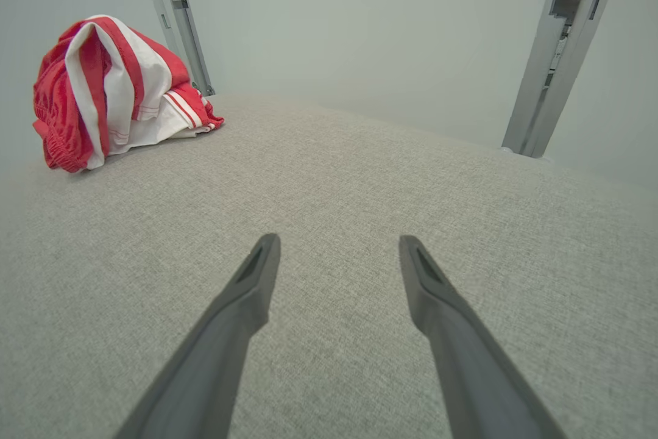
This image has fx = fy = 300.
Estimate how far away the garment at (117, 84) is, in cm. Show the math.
Physical size ≈ 17.6 cm
Edges: (35, 111), (183, 63)
Size in the image = √((183 - 35)² + (111 - 63)²) = 156 px
Distance from the camera = focal length × physical size / size in the image = 300 × 17.6 / 156 = 33.8 cm
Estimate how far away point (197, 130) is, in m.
0.371
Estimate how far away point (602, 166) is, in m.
0.506
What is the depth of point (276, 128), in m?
0.383
